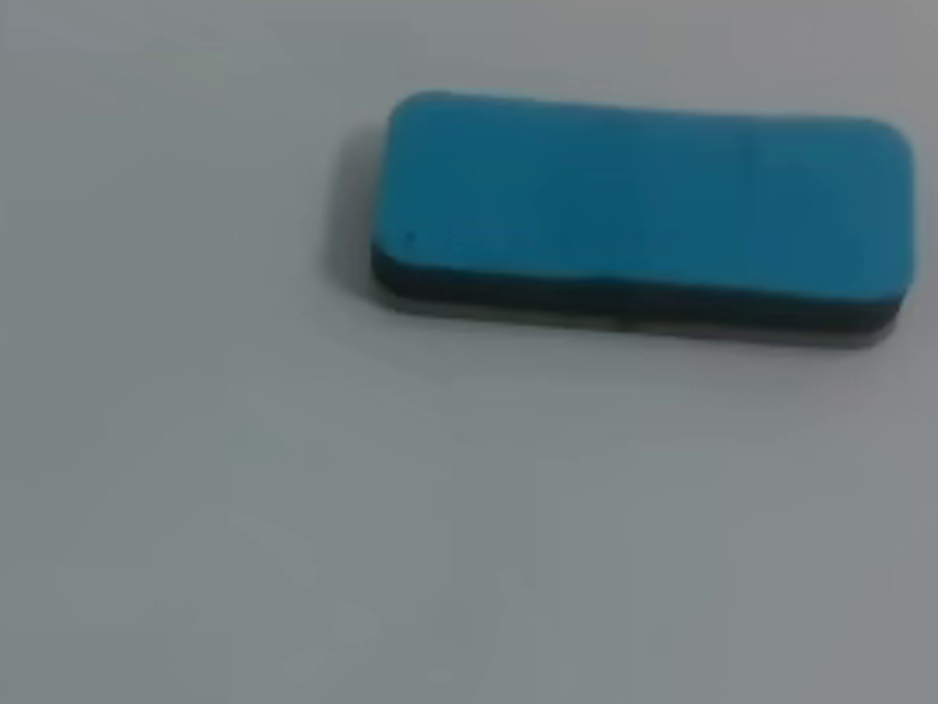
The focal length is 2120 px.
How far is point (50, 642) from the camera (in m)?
0.39
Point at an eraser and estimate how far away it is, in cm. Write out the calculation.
Location: (645, 215)
Edges: (377, 198), (915, 232)
Span in pixels = sqrt((915 - 377)^2 + (232 - 198)^2) = 539 px
Real span ≈ 10.1 cm
Distance from the camera = focal length * real span / span in pixels = 2120 * 10.1 / 539 = 39.7 cm
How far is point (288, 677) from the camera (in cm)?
38.1
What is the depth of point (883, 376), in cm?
41.1
